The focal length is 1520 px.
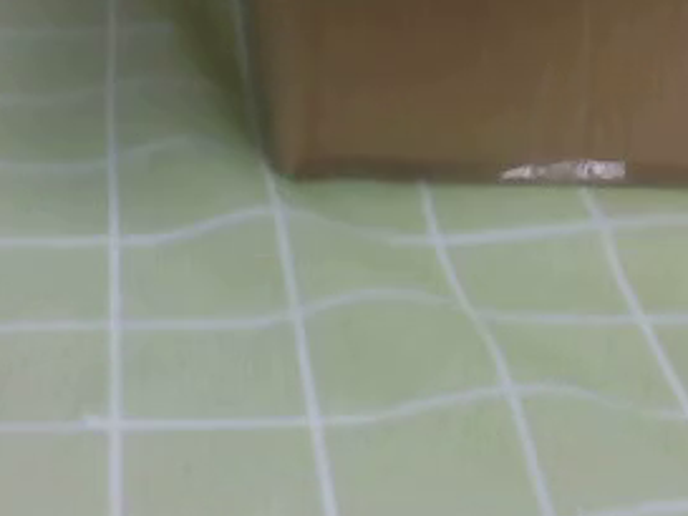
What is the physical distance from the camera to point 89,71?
1.535 feet

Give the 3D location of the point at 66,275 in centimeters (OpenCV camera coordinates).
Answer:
(-6.9, 0.5, 38.0)

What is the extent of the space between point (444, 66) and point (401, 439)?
11.7 cm

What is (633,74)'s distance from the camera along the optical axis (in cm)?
41.6

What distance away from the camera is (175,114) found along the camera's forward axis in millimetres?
449

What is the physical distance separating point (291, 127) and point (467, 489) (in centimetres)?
13.0

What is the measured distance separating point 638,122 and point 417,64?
0.214 feet

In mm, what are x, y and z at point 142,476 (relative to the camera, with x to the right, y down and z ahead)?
(-43, 46, 325)

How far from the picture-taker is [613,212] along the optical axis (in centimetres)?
42.3

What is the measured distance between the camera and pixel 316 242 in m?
0.400

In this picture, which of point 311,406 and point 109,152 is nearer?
point 311,406

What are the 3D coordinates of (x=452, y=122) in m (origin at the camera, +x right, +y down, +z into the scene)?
(0.030, -0.038, 0.421)

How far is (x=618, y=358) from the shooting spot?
370mm

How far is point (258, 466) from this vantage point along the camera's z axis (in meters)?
0.330

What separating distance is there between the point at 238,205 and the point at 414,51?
6.3 cm

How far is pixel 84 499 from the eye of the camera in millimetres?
319

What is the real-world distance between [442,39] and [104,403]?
137 millimetres

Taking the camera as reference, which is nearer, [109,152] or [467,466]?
[467,466]

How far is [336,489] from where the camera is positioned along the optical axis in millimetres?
326

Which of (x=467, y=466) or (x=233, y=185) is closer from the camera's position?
(x=467, y=466)

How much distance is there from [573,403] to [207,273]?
0.096m
